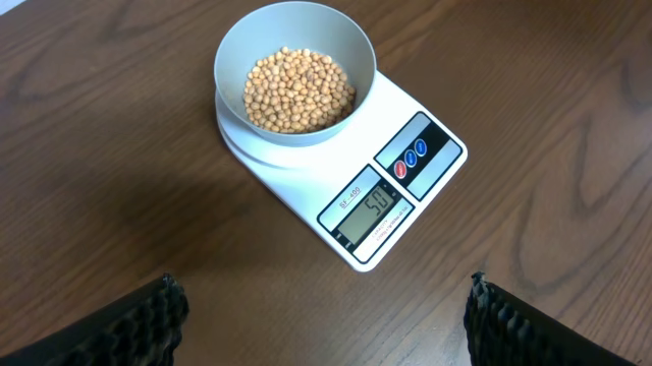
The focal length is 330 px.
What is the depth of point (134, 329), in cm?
7.5
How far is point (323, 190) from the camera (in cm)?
27.9
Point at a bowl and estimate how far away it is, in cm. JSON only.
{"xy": [297, 24], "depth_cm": 27.9}
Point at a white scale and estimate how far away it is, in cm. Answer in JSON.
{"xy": [359, 182], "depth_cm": 28.4}
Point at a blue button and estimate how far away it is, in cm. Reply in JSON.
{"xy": [420, 143], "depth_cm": 29.9}
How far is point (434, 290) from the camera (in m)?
0.277
